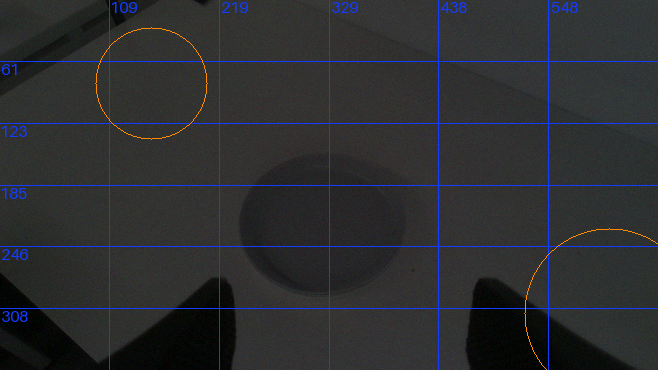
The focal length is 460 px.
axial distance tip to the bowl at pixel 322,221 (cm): 38
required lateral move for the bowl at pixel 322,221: left
